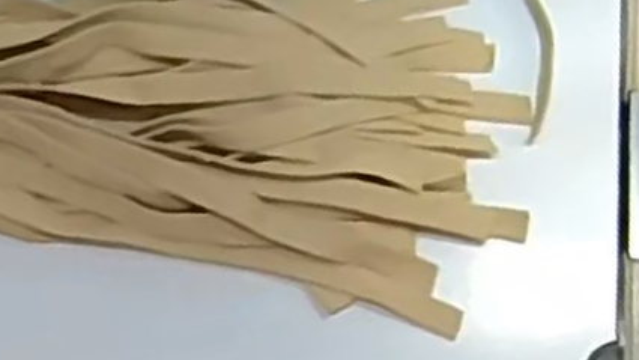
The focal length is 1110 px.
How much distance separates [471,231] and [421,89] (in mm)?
52

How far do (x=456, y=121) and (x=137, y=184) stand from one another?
112 mm

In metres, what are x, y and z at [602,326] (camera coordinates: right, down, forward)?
(0.093, 0.048, 0.362)

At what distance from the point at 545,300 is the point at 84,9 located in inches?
7.28

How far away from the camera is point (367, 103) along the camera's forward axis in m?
0.379

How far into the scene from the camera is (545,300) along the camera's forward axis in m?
0.364

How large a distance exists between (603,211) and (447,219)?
5.4 cm

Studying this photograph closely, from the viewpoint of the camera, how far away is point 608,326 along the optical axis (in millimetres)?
362

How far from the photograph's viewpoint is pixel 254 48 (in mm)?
379

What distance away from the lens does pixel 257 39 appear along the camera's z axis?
0.381 m

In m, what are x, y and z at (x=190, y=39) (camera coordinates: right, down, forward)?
(-0.044, -0.048, 0.380)

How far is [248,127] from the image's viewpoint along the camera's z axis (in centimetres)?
37.2

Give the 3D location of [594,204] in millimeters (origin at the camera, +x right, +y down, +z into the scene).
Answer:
(94, 8, 378)

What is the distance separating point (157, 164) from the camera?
35.9 centimetres

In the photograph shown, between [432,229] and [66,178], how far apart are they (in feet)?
0.402

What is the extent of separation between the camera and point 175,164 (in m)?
0.359

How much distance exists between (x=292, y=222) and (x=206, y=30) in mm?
74

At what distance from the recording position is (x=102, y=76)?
376mm
